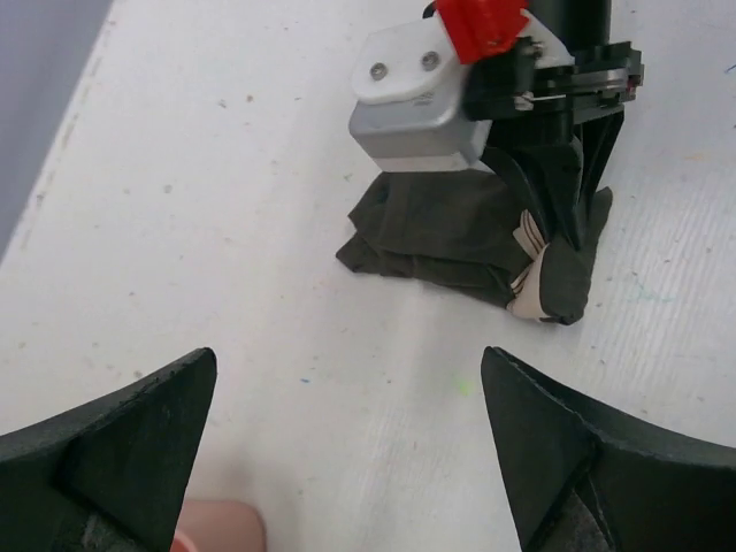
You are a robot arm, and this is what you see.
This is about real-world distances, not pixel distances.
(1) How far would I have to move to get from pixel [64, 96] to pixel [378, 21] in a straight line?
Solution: It's about 334 mm.
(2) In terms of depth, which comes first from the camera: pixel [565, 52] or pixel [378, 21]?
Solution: Pixel [565, 52] sits closer.
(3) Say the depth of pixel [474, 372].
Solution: Around 300 mm.
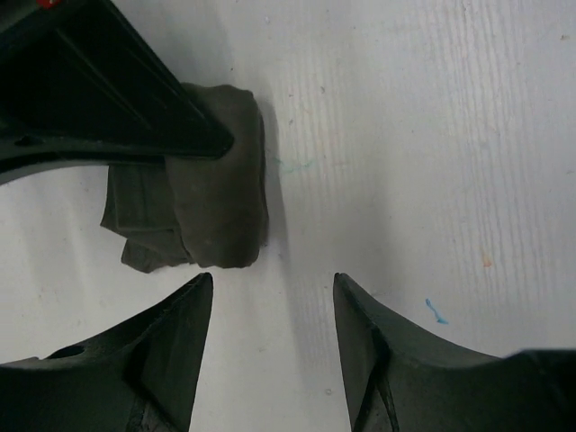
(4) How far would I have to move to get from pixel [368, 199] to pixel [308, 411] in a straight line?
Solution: It's about 136 mm.
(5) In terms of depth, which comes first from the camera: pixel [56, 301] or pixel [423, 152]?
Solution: Pixel [423, 152] sits closer.
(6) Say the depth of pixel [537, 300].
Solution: Around 169 mm.
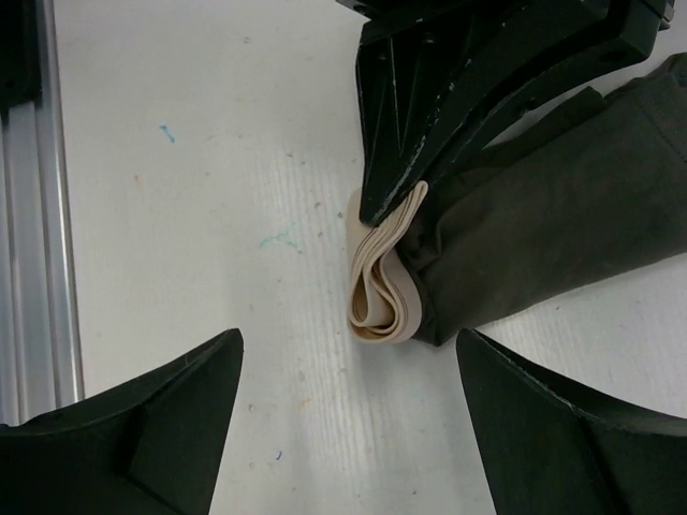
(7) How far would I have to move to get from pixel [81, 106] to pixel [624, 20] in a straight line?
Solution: It's about 327 mm.
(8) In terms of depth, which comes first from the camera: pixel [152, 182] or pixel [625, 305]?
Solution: Pixel [625, 305] sits closer.
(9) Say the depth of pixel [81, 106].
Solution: Around 297 mm.
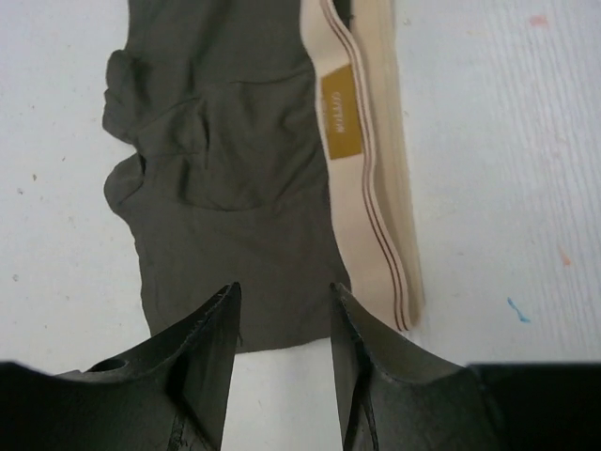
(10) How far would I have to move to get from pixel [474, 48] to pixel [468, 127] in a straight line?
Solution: It's about 45 mm.
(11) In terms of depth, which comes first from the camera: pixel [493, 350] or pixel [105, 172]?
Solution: Pixel [493, 350] sits closer.
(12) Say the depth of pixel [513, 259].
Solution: Around 202 mm.
